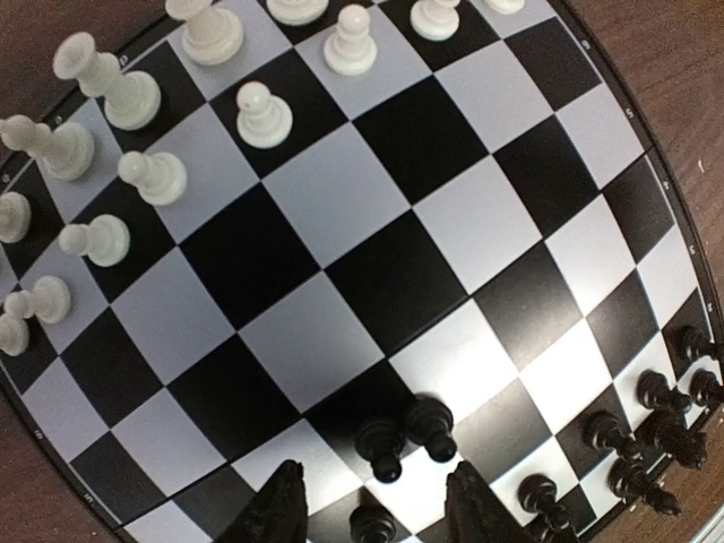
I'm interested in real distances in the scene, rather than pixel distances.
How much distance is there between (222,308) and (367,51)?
3.40 inches

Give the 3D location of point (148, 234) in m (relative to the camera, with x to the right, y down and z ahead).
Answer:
(-0.068, -0.015, 0.102)

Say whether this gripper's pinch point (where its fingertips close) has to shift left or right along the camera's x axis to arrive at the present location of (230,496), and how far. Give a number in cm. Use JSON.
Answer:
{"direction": "left", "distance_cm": 5.0}

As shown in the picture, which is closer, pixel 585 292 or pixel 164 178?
pixel 164 178

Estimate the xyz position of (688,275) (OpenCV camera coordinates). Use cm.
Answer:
(13.6, -0.3, 12.6)

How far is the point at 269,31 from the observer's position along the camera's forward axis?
100 mm

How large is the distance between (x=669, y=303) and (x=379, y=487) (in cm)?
13.5

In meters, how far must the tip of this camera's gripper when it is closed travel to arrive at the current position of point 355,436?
0.02

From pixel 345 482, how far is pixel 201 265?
83 millimetres

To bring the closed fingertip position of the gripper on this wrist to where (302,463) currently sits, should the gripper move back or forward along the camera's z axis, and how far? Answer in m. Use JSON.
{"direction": "forward", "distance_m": 0.019}

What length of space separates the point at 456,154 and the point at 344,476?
109mm

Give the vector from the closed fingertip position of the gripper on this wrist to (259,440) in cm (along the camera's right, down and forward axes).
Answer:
(-3.7, -0.3, 1.7)

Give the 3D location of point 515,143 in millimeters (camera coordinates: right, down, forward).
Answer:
(46, -45, 112)

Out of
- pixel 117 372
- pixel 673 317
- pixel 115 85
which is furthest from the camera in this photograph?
pixel 673 317

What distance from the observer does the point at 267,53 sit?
0.331 feet

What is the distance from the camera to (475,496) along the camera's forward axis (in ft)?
0.24

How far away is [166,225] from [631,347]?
0.17m

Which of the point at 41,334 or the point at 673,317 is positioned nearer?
the point at 41,334

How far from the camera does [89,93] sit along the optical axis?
0.237ft

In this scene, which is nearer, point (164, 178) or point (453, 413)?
point (164, 178)

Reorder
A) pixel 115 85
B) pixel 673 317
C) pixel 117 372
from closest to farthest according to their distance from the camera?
pixel 115 85
pixel 117 372
pixel 673 317

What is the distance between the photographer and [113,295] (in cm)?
10.2

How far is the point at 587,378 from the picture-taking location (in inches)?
4.79

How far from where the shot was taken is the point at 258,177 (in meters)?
0.10

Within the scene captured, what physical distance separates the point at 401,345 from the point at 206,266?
0.204 ft

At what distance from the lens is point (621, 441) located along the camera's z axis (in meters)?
0.11

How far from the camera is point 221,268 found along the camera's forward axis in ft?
0.34
